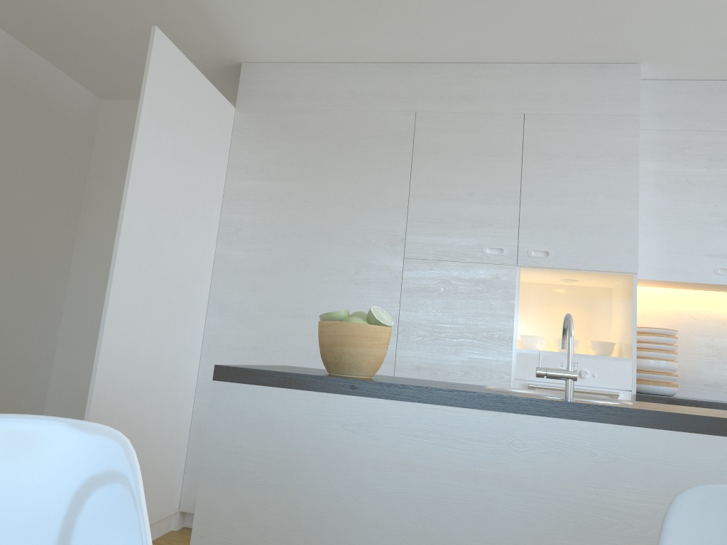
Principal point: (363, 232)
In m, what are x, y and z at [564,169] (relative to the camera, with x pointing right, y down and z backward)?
(1.07, -0.34, -3.37)

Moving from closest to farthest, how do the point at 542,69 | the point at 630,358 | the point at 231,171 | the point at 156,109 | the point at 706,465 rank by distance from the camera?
the point at 706,465 → the point at 156,109 → the point at 630,358 → the point at 542,69 → the point at 231,171

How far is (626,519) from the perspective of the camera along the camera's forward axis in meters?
1.38

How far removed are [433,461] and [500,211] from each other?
2.09 metres

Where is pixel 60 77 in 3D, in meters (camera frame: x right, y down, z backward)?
(-2.05, -1.05, -4.26)

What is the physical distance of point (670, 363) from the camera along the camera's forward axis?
3.37 meters

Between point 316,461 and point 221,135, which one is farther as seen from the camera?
point 221,135

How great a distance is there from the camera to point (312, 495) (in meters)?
1.52

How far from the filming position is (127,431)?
2.84m

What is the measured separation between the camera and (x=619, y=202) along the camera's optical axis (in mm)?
3280

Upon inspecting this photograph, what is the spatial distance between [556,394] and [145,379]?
1926mm

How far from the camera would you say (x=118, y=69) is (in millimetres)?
4144

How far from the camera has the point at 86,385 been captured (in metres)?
4.27

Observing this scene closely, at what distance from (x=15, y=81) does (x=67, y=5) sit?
0.79 meters

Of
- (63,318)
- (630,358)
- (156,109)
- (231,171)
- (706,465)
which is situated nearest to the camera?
(706,465)

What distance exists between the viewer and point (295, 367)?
2.02 meters

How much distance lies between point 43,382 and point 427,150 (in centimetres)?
302

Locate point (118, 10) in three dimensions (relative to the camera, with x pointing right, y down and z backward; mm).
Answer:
(-1317, -1199, -3384)

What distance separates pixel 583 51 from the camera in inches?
132

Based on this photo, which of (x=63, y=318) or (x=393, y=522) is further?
(x=63, y=318)

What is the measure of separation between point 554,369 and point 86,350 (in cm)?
370

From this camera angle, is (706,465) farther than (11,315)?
No

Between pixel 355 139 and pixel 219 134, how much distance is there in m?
0.78
